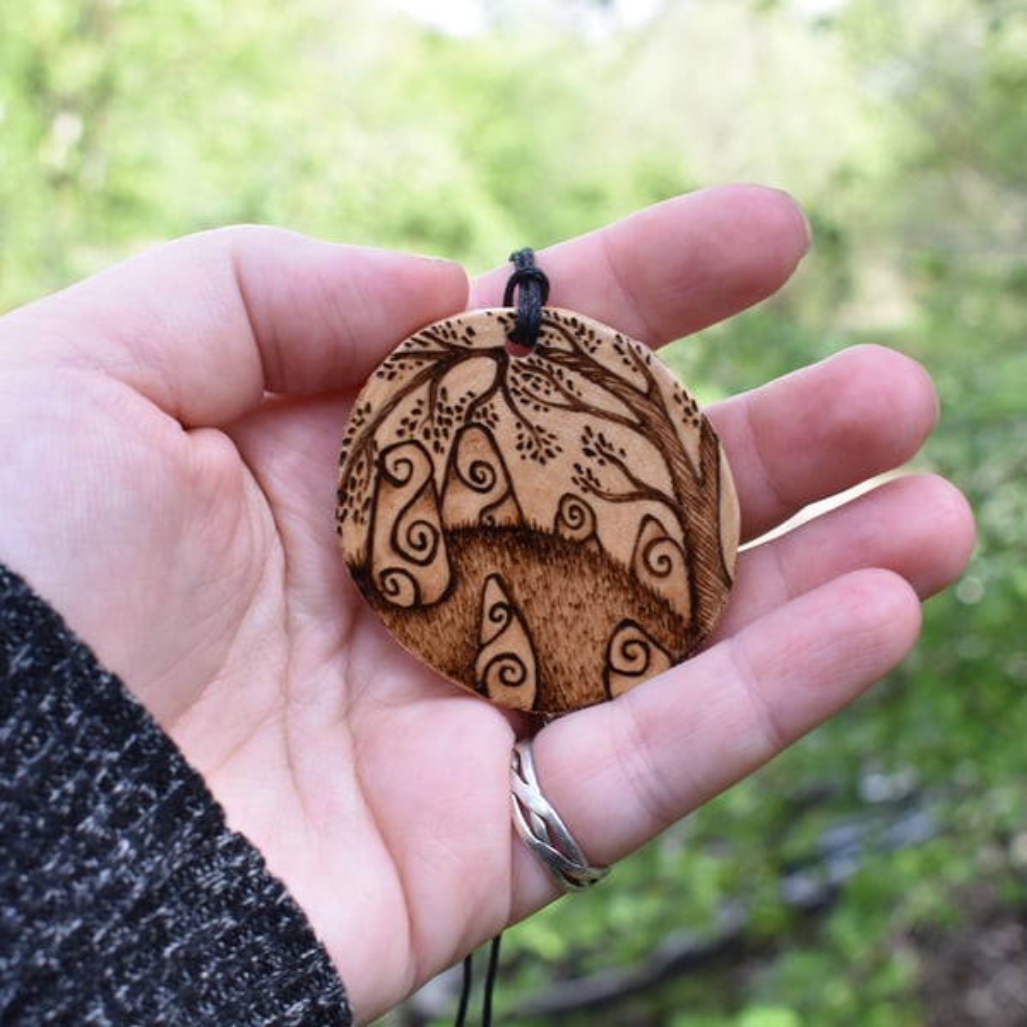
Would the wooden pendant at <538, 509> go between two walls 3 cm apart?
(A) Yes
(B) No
B
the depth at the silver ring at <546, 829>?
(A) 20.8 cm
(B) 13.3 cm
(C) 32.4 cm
A
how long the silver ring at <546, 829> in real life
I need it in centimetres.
2.0 cm
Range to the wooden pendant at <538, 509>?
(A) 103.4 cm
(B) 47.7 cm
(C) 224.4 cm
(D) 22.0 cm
D
